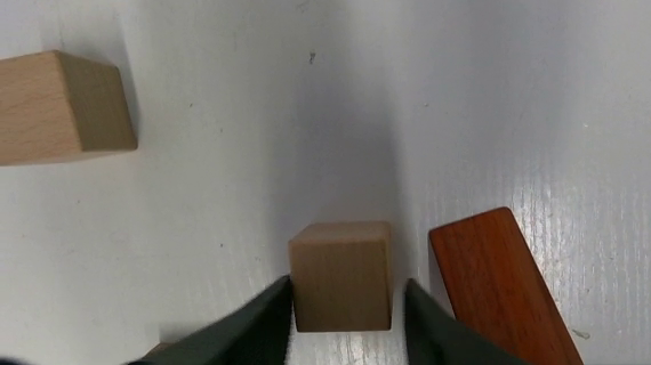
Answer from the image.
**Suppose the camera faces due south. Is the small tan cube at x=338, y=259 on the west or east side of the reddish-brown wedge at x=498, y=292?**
east

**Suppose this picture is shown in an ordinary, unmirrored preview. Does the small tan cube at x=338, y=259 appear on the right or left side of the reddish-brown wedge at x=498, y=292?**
left

